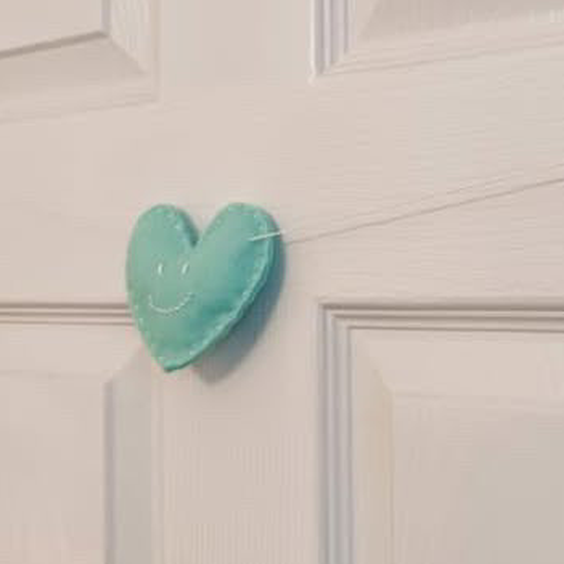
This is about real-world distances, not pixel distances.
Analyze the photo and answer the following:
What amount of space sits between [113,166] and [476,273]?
25cm

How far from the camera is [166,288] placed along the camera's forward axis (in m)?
0.70

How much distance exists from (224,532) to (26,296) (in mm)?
206

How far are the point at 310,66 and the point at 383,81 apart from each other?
46 millimetres

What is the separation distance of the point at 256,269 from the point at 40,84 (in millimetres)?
233

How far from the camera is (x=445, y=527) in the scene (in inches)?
24.7

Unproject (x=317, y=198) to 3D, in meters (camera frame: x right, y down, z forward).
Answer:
(0.02, -0.04, 0.67)

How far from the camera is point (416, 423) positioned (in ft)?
2.09

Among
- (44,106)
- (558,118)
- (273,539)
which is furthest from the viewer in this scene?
(44,106)

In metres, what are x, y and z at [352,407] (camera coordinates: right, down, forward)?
(0.04, 0.06, 0.67)

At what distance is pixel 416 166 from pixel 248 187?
107 millimetres

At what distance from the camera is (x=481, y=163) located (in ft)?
2.00

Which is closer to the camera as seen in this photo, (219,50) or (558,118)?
(558,118)

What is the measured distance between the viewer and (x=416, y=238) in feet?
2.08

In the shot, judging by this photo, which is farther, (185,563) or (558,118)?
(185,563)

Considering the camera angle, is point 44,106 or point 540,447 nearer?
point 540,447

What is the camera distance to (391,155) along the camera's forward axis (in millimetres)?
643

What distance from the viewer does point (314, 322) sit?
68 cm

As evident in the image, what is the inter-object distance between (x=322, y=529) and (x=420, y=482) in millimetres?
65

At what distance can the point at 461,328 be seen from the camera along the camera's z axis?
624mm

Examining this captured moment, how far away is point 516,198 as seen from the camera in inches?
23.5

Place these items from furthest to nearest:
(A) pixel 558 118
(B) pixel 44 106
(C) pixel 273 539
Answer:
(B) pixel 44 106 > (C) pixel 273 539 > (A) pixel 558 118

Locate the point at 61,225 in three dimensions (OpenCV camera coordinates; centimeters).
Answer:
(-13, -3, 80)
